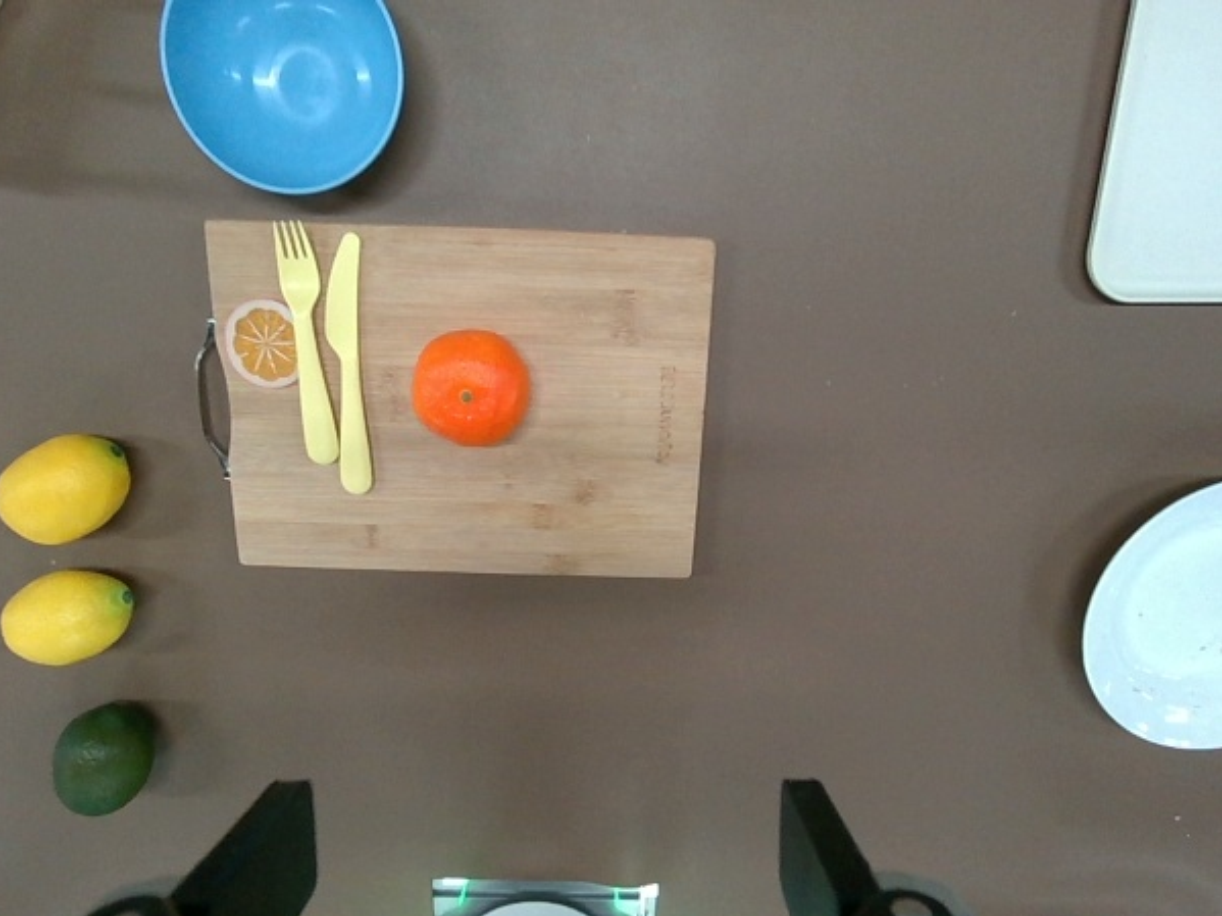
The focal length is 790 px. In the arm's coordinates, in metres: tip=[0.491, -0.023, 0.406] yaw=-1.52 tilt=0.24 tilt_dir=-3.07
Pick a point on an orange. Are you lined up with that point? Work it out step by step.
Orange: at (468, 376)
Going straight down, the gripper lands at: (579, 401)
Error right in the image ≈ -0.067 m
Error up in the image ≈ 0.029 m
Image right, in the arm's axes = (cos(yaw), sin(yaw)) = (cos(-1.52), sin(-1.52)) = (0.051, -0.999)
Image up, in the arm's axes = (-sin(yaw), cos(yaw)) = (0.999, 0.051)
Move = error right * image right + error up * image up = -0.067 * (0.051, -0.999) + 0.029 * (0.999, 0.051) = (0.026, 0.068) m
Target = tip + move = (0.491, -0.023) + (0.026, 0.068) = (0.517, 0.045) m
Distance to move = sqrt(0.026^2 + 0.068^2) = 0.073 m
Lined up (within 0.02 m)? 0.073 >= 0.02, so no
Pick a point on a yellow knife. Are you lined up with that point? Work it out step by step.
Yellow knife: at (341, 290)
Going straight down, the gripper lands at: (579, 401)
Error right in the image ≈ -0.154 m
Error up in the image ≈ 0.078 m
Image right, in the arm's axes = (cos(yaw), sin(yaw)) = (cos(-1.52), sin(-1.52)) = (0.051, -0.999)
Image up, in the arm's axes = (-sin(yaw), cos(yaw)) = (0.999, 0.051)
Move = error right * image right + error up * image up = -0.154 * (0.051, -0.999) + 0.078 * (0.999, 0.051) = (0.070, 0.158) m
Target = tip + move = (0.491, -0.023) + (0.070, 0.158) = (0.561, 0.135) m
Distance to move = sqrt(0.070^2 + 0.158^2) = 0.173 m
Lined up (within 0.02 m)? 0.173 >= 0.02, so no
